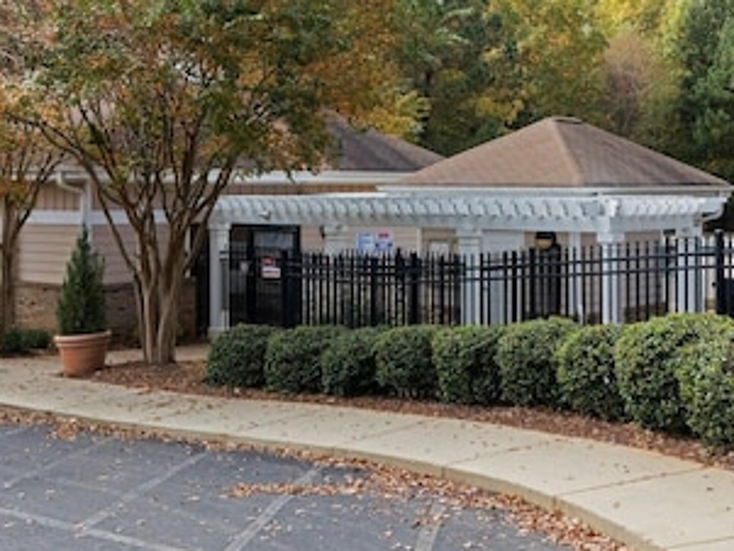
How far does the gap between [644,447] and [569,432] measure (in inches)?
36.0

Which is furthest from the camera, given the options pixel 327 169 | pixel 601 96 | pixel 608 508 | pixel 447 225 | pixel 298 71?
pixel 601 96

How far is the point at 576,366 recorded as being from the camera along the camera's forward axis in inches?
394

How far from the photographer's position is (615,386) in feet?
32.2

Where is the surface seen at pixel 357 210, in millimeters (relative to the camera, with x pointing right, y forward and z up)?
(-136, 17589, 990)

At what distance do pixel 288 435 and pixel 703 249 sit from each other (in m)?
4.16

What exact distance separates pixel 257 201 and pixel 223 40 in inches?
238

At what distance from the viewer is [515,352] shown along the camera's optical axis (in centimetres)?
1065

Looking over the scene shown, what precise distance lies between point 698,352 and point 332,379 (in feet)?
15.3

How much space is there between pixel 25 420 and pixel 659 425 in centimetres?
691

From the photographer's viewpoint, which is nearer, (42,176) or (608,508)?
(608,508)

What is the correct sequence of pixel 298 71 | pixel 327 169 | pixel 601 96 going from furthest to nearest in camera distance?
pixel 601 96
pixel 327 169
pixel 298 71

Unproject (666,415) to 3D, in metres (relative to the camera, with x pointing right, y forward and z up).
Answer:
(2.43, 9.09, -1.14)

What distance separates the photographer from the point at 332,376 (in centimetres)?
1228

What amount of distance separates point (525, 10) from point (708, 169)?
9238 mm

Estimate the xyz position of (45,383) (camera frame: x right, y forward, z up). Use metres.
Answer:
(-3.90, 14.67, -1.32)

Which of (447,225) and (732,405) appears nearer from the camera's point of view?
(732,405)

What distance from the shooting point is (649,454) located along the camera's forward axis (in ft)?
28.8

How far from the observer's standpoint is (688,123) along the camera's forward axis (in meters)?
42.5

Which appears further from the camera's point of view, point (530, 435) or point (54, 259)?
point (54, 259)

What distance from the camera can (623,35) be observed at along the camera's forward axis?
1840 inches

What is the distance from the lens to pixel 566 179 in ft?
60.0

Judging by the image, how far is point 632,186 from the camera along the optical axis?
1832 cm
